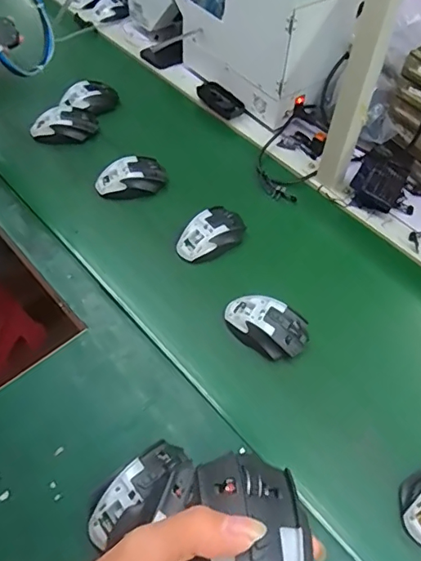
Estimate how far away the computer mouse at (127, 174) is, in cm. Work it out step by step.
Edge pixels: (94, 183), (166, 173)
Actual span ≈ 12.5 cm
Span in pixels = √((166 - 94)² + (183 - 173)²) = 73 px
Focal length ≈ 500 px
Distance from the camera = focal length · actual span / span in pixels = 500 · 12.5 / 73 = 85.6 cm
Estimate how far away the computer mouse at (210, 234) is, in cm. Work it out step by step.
Edge pixels: (176, 253), (240, 216)
Actual span ≈ 11.5 cm
Span in pixels = √((240 - 176)² + (253 - 216)²) = 74 px
Distance from the camera = focal length · actual span / span in pixels = 500 · 11.5 / 74 = 77.7 cm
